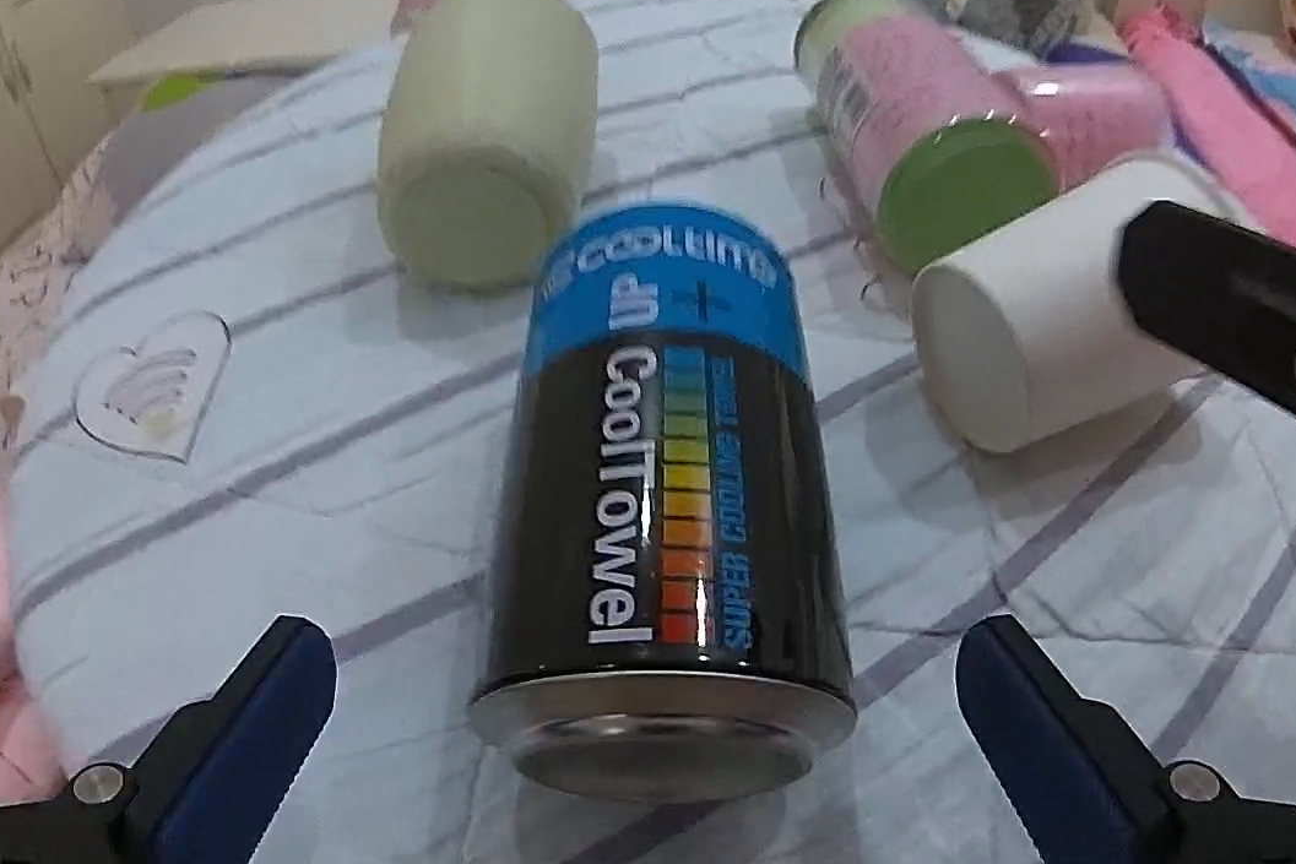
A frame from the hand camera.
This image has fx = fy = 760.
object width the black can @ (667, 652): 6 centimetres.
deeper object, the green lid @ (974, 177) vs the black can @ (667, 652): The green lid.
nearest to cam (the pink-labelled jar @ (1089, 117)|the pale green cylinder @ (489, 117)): The pale green cylinder.
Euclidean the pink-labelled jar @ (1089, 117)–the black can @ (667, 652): 27 centimetres.
